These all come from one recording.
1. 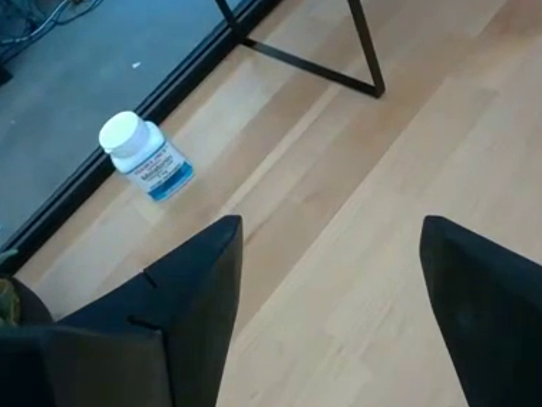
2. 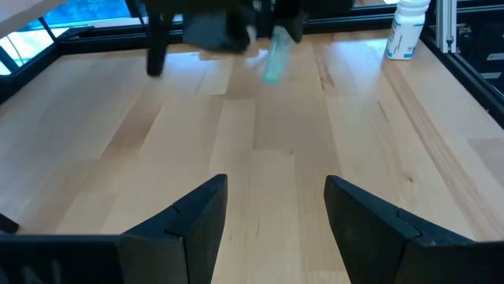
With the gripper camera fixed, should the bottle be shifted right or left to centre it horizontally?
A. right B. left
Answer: B
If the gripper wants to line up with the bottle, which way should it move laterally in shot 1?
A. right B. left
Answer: B
